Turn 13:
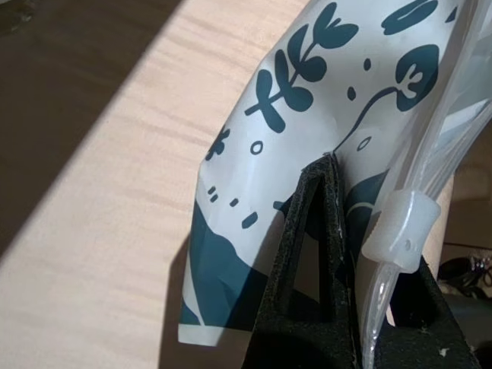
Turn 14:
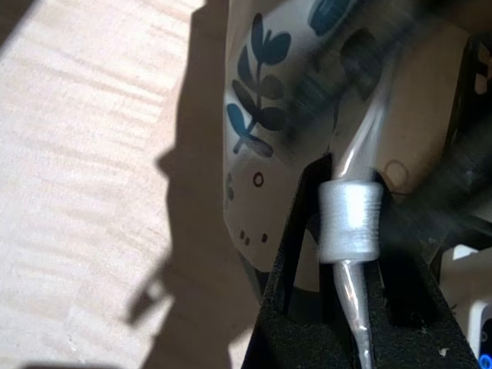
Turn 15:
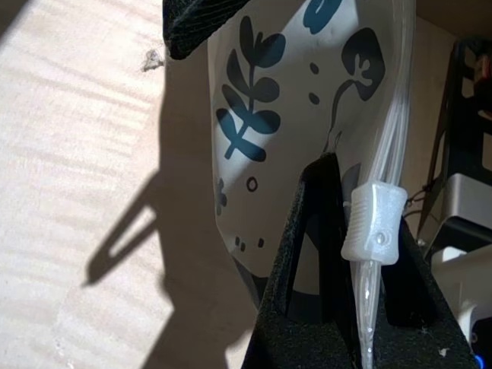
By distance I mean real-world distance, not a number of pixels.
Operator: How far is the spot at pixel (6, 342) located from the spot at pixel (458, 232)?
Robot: My estimate is 427 mm.
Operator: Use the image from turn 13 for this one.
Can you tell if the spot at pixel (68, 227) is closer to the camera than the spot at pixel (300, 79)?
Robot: no
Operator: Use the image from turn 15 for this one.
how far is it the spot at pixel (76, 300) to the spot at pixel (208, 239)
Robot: approx 66 mm
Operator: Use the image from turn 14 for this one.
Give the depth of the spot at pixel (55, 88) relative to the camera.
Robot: Maybe 247 mm.
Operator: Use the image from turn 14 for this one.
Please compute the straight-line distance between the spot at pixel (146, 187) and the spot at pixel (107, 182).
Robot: About 18 mm, straight-line.
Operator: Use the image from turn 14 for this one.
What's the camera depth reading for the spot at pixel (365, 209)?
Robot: The spot at pixel (365, 209) sits about 89 mm away.
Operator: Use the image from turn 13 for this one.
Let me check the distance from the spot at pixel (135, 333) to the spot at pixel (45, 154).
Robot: My estimate is 96 mm.
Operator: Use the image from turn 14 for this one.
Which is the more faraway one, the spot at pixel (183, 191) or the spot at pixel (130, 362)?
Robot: The spot at pixel (183, 191), it's more distant.
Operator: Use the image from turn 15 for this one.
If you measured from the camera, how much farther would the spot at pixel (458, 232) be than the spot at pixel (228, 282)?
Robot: by 248 mm
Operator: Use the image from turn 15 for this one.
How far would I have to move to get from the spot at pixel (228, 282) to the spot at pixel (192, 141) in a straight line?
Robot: Straight line: 77 mm.
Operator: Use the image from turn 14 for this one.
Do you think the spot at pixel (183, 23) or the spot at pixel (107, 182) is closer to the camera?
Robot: The spot at pixel (107, 182) is nearer the lens.
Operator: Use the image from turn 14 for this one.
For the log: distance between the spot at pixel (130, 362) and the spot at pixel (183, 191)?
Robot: That's roughly 82 mm.
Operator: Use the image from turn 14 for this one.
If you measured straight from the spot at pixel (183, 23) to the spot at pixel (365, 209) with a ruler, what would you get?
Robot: approx 227 mm
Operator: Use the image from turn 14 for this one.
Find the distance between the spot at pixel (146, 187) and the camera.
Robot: Its depth is about 243 mm.
